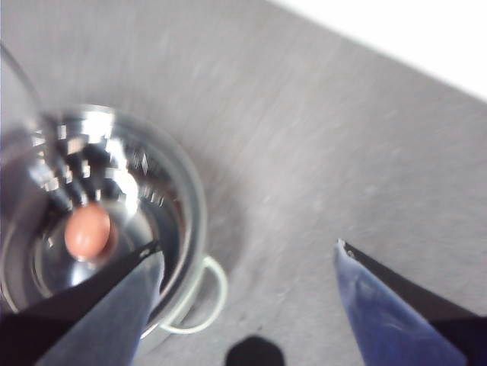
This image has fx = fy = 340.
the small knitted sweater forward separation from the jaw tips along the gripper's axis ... not visible
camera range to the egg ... 0.362 m
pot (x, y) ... (x=194, y=198)
